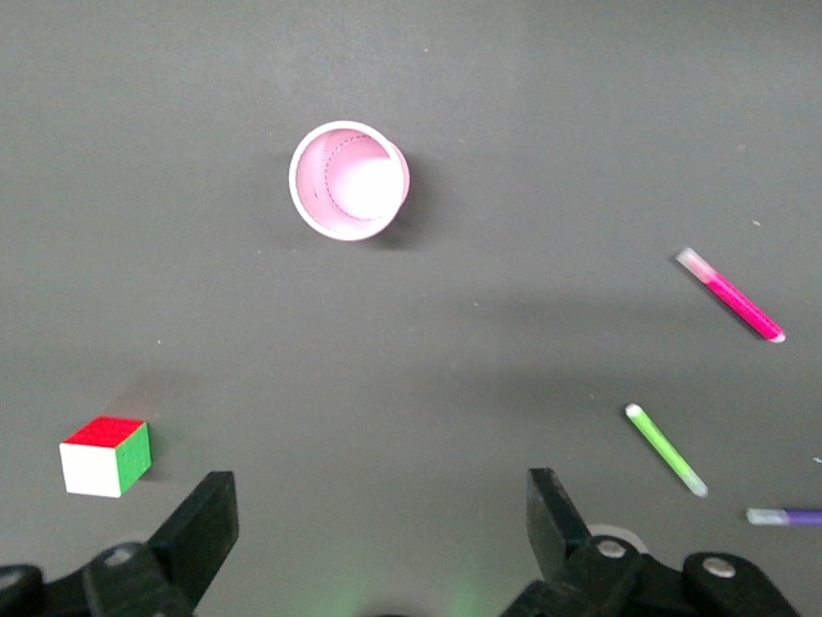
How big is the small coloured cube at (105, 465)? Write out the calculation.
True size ≈ 8.9 cm
Edges: (105, 417), (105, 496)
Size in pixels = 496 - 417 = 79 px
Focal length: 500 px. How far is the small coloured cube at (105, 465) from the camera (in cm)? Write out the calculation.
Depth = focal length · true size / size in pixels = 500 · 8.9 / 79 = 56.3 cm
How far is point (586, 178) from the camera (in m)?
0.461
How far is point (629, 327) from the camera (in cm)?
49.8
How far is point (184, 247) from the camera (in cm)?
51.0
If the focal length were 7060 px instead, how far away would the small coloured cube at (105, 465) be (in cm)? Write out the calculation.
Depth = focal length · true size / size in pixels = 7060 · 8.9 / 79 = 795.4 cm
